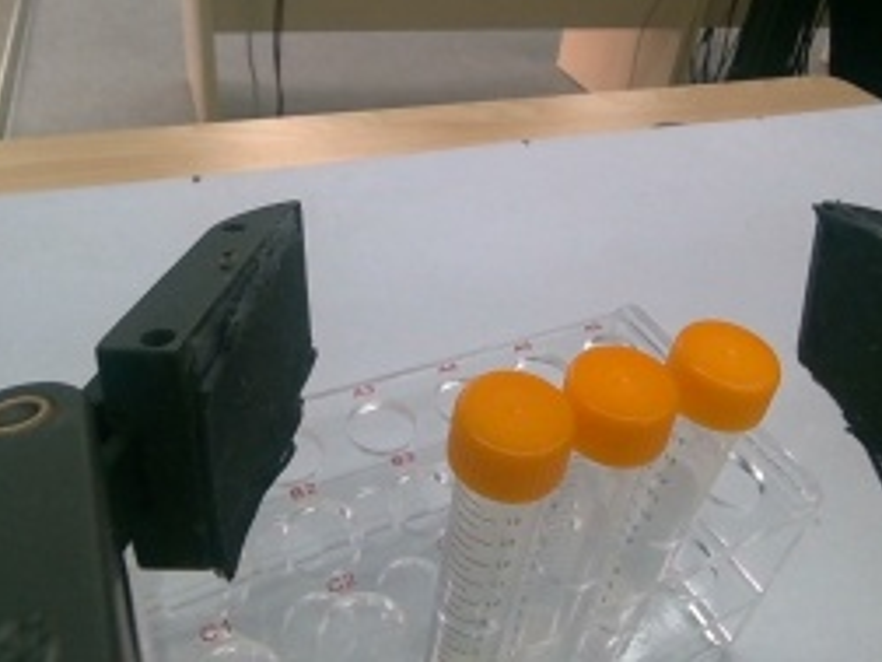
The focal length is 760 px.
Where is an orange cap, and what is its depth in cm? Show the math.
Position in the image: (512, 415)
Opposite edges: (511, 373), (511, 502)
Size in the image = 502 - 373 = 129 px
True size ~ 2.1 cm
Distance = focal length * true size / size in the image = 760 * 2.1 / 129 = 12.4 cm
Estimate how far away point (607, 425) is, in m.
0.130
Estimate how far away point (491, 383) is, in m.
0.131
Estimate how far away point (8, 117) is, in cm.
184.4
